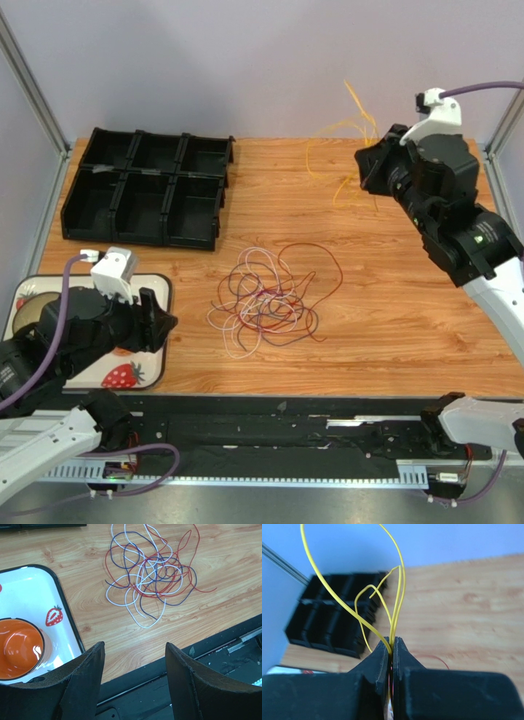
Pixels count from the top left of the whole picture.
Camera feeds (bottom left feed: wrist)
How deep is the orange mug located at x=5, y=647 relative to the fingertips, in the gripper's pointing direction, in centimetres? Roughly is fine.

Approx. 8 centimetres

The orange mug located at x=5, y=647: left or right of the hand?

Left

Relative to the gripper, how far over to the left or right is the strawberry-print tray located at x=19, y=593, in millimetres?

Left: 221 millimetres

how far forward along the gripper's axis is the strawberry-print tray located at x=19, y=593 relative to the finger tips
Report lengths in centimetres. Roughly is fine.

Approx. 18 centimetres

